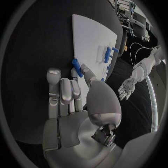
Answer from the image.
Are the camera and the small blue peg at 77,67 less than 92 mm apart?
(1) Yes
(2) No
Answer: 2
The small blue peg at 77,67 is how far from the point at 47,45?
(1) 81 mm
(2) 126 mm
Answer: 1
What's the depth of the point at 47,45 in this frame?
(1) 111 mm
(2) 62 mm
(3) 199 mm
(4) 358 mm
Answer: 2
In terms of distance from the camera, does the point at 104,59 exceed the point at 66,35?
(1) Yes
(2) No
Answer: 1
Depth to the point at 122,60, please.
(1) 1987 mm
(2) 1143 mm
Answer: 1
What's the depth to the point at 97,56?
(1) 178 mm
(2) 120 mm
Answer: 1
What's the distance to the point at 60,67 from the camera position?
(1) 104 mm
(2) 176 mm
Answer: 1
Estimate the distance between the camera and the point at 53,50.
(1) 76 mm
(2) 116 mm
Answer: 1
